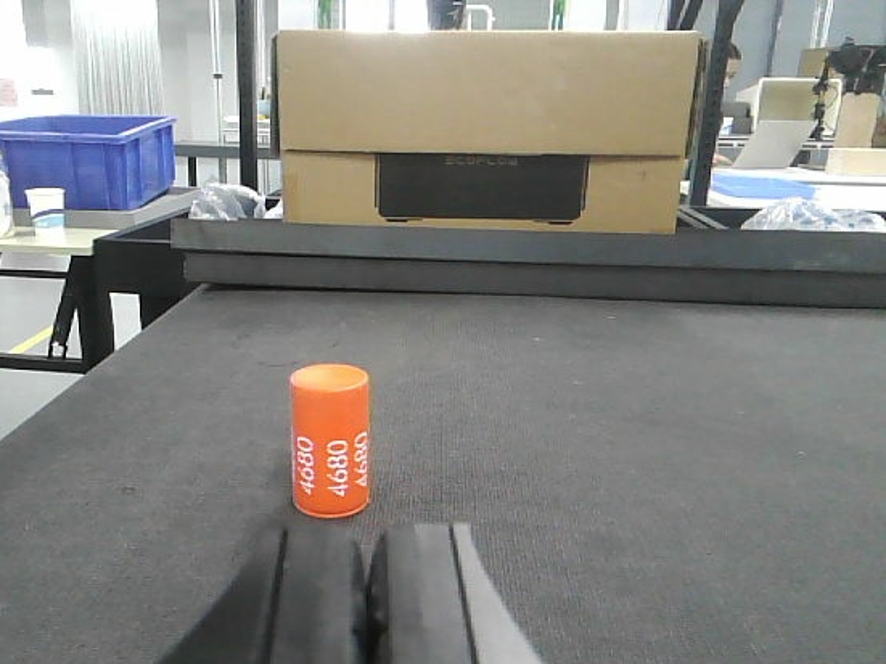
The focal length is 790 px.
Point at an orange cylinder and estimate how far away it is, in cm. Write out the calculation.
Pixel: (330, 442)
Endpoints: (329, 363), (333, 518)
Size in pixels = √((333 - 329)² + (518 - 363)²) = 155 px
Physical size ≈ 8.9 cm
Depth = focal length × physical size / size in pixels = 790 × 8.9 / 155 = 45.4 cm
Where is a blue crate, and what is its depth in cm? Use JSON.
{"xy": [82, 158], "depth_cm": 157.8}
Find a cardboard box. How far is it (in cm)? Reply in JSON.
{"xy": [483, 129], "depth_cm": 90.7}
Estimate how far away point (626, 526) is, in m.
0.454
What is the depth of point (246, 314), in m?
0.872
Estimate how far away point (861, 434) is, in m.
0.580
